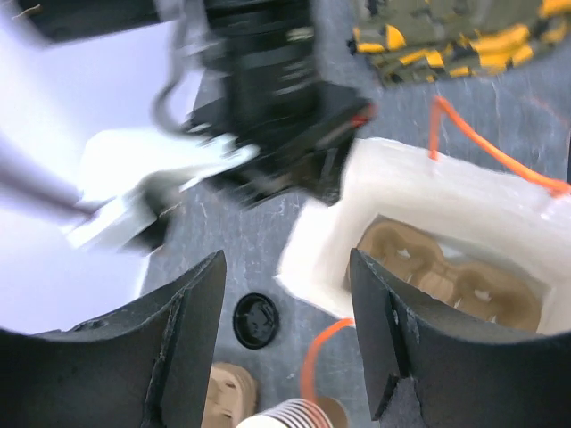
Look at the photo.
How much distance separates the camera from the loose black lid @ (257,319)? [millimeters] Somewhere near 586 mm.
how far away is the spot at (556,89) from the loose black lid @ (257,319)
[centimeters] 55.0 cm
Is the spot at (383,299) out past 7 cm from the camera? Yes.
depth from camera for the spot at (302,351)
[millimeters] Approximately 541 mm.
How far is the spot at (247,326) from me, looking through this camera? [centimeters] 59.2 cm from the camera.
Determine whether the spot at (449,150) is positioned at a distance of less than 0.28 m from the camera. No.
